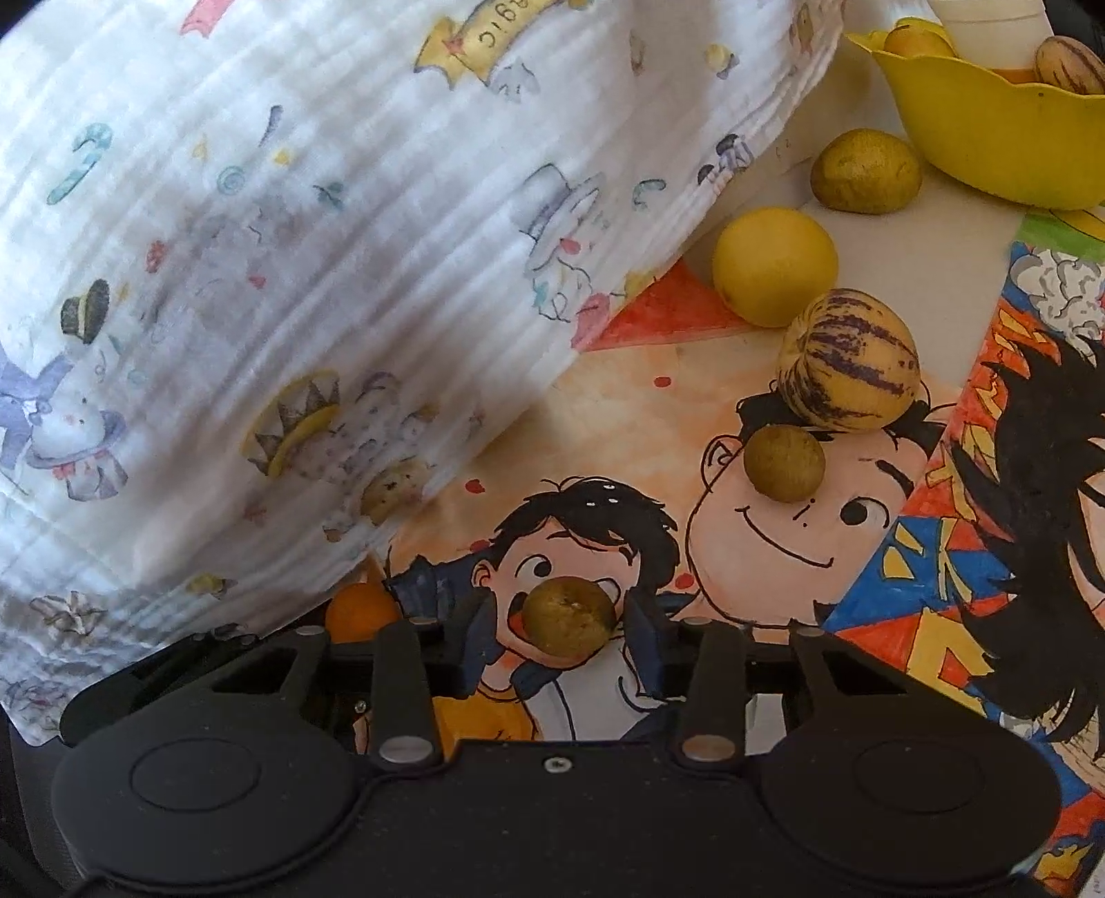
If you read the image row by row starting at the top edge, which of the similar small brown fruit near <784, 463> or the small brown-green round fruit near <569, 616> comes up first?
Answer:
the similar small brown fruit
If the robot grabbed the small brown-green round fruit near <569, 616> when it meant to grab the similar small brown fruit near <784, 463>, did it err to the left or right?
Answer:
left
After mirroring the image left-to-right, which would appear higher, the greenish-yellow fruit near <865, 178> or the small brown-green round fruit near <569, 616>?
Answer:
the greenish-yellow fruit
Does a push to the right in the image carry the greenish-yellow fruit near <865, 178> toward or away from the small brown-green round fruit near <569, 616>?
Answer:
away from
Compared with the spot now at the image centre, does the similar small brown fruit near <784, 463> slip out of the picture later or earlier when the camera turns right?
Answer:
later
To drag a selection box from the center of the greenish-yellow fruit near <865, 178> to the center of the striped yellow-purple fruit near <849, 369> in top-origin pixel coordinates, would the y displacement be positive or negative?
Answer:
positive
